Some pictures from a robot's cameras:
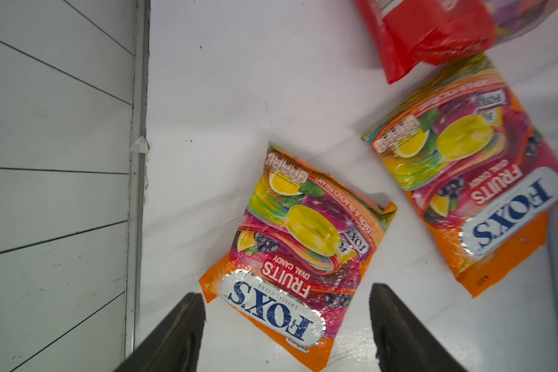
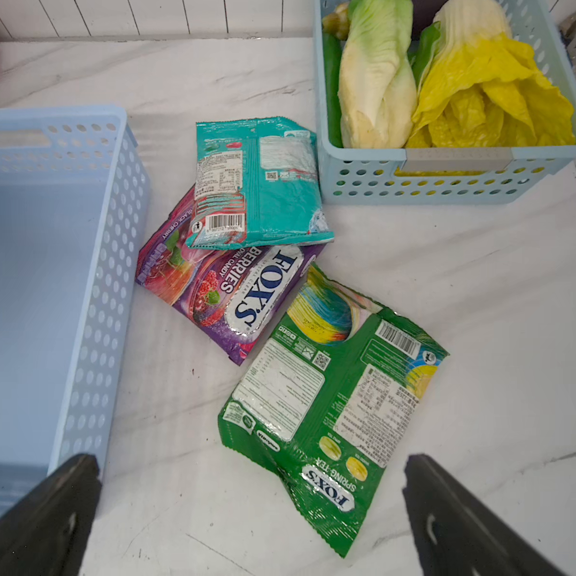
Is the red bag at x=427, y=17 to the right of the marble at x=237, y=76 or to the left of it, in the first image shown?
right
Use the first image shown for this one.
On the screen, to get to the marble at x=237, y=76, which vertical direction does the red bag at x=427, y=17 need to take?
down
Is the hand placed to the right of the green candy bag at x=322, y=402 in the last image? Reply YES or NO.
NO
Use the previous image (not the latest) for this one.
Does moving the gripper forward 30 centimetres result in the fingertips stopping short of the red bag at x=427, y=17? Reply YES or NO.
NO
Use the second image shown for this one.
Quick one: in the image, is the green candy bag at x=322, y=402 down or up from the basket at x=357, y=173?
down
